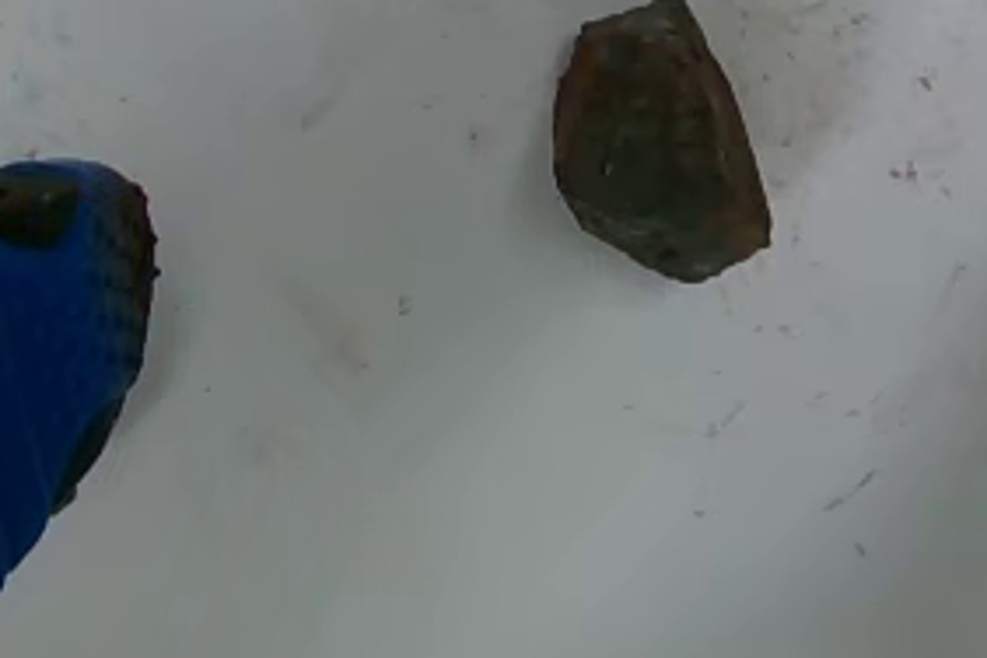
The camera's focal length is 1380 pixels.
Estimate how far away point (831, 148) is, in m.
0.149
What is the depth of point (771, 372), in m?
0.160
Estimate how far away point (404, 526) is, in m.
0.165
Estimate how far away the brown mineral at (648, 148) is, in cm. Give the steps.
Actual size ≈ 2.6 cm
Edge pixels: (608, 20), (690, 280)
Size in pixels = sqrt((690 - 608)^2 + (280 - 20)^2) = 273 px
Depth = focal length * actual size / size in pixels = 1380 * 2.6 / 273 = 13.1 cm
